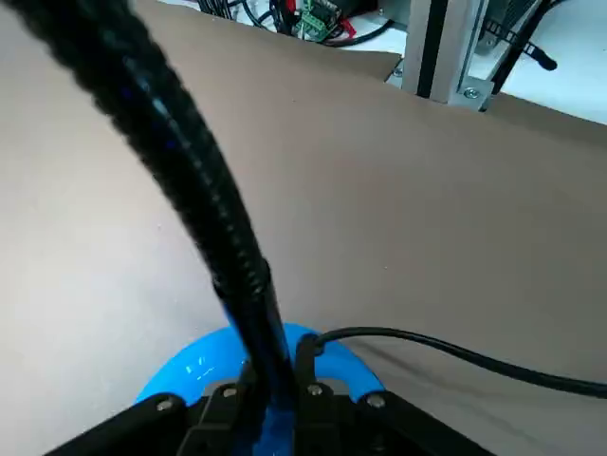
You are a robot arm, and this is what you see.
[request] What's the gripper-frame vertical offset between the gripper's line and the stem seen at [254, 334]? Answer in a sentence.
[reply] In end-effector coordinates, the vertical delta from the gripper's pointing axis to the stem seen at [254, 334] is 3.7 cm up.
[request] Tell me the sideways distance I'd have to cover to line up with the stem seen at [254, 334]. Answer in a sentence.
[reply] The sideways correction needed to align the end effector with the stem seen at [254, 334] is 0.3 cm to the left.
